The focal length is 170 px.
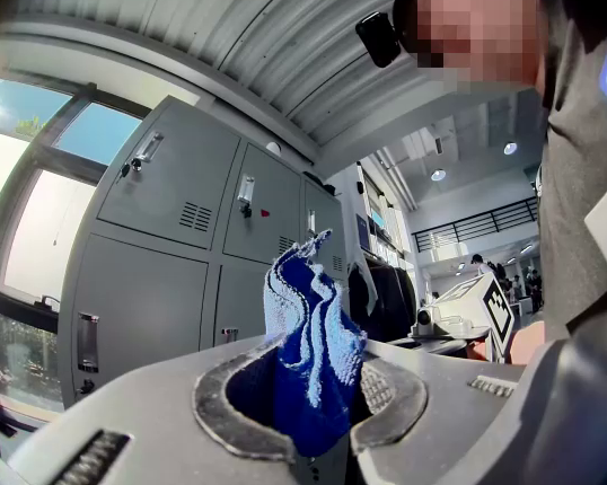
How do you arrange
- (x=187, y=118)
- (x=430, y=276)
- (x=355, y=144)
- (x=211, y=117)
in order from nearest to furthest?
(x=187, y=118) < (x=211, y=117) < (x=355, y=144) < (x=430, y=276)

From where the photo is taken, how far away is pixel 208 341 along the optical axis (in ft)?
1.018

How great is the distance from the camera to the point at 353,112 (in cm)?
132.5

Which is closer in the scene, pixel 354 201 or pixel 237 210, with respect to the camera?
pixel 237 210

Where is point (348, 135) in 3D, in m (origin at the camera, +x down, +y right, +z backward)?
(-1.022, 0.421, -1.459)

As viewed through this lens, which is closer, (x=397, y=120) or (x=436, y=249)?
(x=397, y=120)

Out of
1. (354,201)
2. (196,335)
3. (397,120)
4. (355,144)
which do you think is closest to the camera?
(196,335)

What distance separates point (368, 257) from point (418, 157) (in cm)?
445.2

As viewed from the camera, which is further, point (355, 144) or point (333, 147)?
point (333, 147)

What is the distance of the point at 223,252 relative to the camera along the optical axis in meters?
0.404

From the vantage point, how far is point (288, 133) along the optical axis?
1.378 meters

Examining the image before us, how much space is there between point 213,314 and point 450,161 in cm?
636.4

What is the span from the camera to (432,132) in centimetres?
298.2

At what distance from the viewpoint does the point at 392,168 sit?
4.284 meters

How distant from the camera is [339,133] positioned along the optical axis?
61.05 inches

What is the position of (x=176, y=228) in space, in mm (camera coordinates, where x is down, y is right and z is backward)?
(-34, -285, -332)

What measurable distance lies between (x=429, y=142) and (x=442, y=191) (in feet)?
8.056

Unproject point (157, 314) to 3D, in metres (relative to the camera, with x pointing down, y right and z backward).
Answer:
(0.136, -0.286, -0.255)

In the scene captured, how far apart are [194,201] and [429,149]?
17.962 feet

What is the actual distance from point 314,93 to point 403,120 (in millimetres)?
766

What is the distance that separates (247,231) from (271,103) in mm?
1463

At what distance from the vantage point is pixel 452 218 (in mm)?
4783

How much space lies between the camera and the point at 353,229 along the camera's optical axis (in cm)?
201.6
